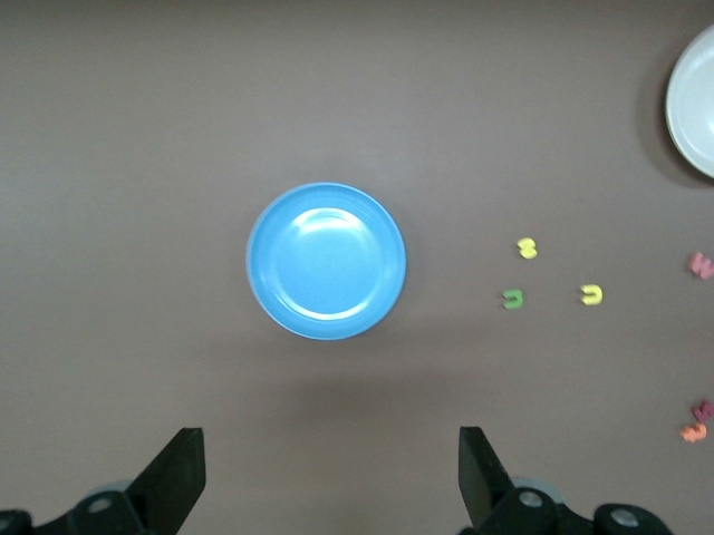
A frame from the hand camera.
the blue plate at (326, 262) forward offset from the gripper tips along the approach axis (inches):
15.8
the blue plate at (326, 262) left/right of gripper:
left
